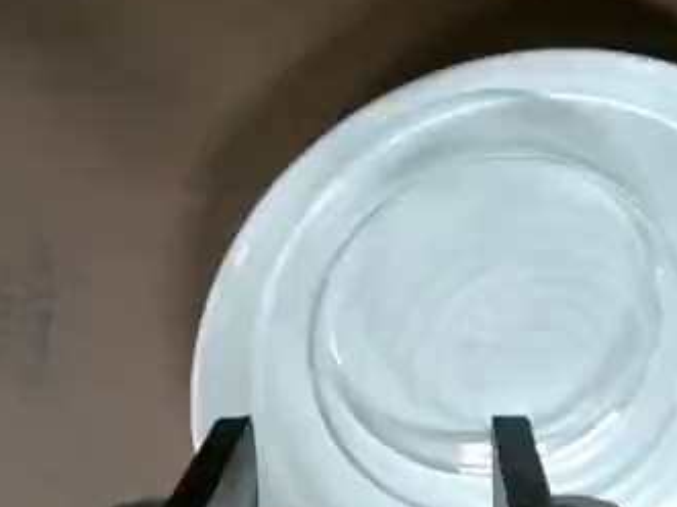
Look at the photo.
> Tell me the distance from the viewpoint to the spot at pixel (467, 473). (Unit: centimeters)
22.7 cm
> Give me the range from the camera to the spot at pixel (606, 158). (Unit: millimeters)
197 mm
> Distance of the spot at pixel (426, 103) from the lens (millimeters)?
188 mm
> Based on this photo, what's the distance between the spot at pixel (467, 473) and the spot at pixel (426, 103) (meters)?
0.106 m
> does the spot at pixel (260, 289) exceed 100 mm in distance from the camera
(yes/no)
yes
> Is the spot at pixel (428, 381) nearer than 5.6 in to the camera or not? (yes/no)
no
